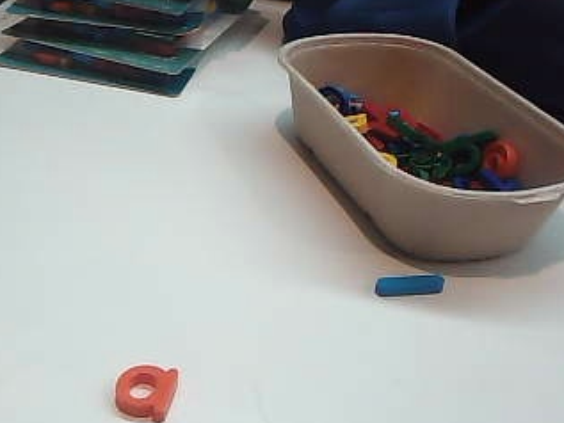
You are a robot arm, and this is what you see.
What's the camera depth reading for pixel <118, 73>?
A. 98 in
B. 21 in
C. 45 in
B
Say how far pixel <221, 256> is from pixel <118, 73>.
A. 8 in
B. 2 in
C. 4 in
D. 1 in
A
how far is pixel <96, 368> from pixel <121, 292> in real life
Roughly is fine.
2 in
Say which is nearer to the lens: pixel <219, 127> or pixel <121, 292>.
A. pixel <219, 127>
B. pixel <121, 292>
B
